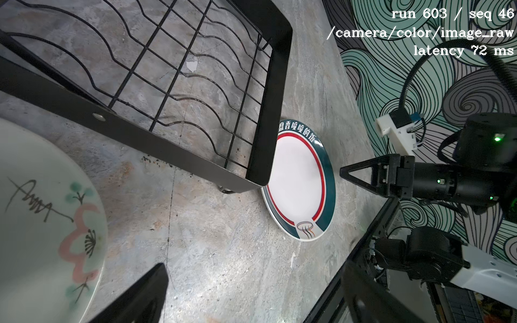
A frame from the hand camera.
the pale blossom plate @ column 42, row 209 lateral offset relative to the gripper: Left: 16.4 centimeters
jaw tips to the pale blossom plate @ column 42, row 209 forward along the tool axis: 5.2 centimeters
